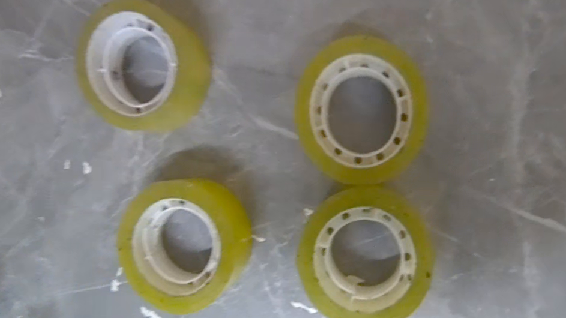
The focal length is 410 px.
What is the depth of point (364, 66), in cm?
14.4
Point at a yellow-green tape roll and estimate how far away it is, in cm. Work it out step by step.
Pixel: (181, 291)
Edges: (134, 288), (232, 193)
Apparent size = sqrt((232 - 134)^2 + (288 - 193)^2) = 136 px
Actual size: about 5.1 cm
Depth = focal length * actual size / apparent size = 410 * 5.1 / 136 = 15.4 cm
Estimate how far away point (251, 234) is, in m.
0.167
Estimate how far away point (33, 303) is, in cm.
18.8
